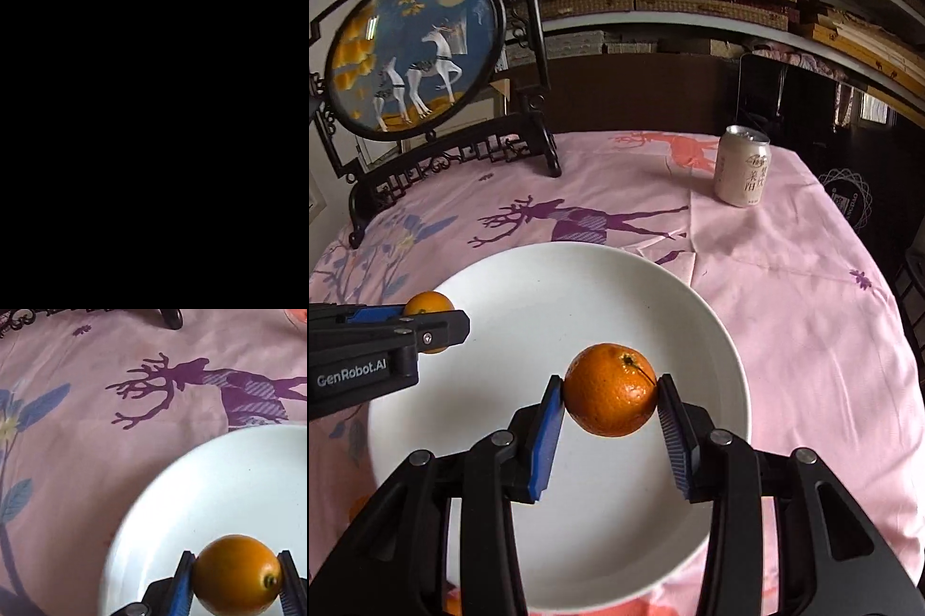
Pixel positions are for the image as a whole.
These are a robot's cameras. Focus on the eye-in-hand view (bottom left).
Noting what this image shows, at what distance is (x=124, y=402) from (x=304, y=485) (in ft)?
0.55

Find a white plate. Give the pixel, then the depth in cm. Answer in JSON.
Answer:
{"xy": [280, 480], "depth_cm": 18.4}

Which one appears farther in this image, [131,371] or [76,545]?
[131,371]

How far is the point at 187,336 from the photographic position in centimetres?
31.2

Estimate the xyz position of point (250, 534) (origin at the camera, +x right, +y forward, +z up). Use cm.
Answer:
(6.3, 17.4, -4.8)

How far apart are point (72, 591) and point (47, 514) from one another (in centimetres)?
6.1

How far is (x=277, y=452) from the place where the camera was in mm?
183

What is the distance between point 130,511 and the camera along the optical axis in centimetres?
16.2

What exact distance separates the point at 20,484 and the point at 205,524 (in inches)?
6.21

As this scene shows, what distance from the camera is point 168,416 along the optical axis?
9.35 inches

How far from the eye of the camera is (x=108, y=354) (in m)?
0.30

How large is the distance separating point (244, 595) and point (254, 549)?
0.02 m

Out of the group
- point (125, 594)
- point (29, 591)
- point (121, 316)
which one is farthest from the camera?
point (121, 316)

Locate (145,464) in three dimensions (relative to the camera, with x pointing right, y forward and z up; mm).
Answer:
(-6, 213, -1)

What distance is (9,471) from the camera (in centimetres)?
23.1

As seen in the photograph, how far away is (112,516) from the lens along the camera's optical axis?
0.637ft

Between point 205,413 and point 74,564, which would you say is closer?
point 74,564

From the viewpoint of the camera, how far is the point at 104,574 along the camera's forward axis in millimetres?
145
